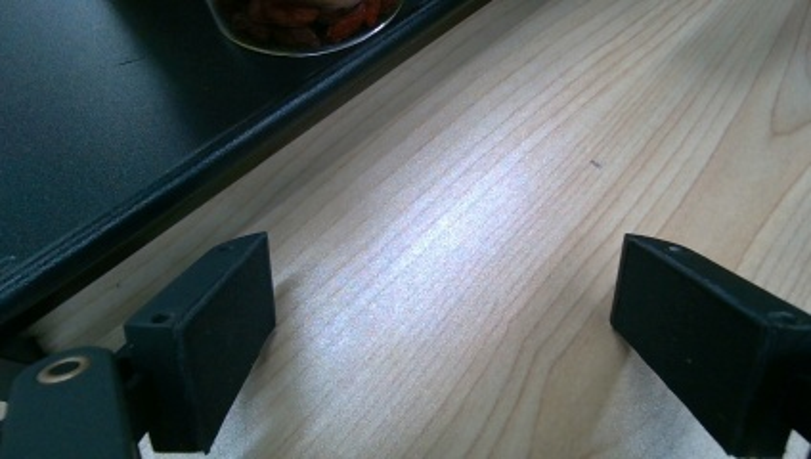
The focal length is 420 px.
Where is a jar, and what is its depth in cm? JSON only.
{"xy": [282, 27], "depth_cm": 12.3}
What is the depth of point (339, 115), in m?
0.133
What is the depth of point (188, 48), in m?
0.132
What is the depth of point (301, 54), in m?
0.129
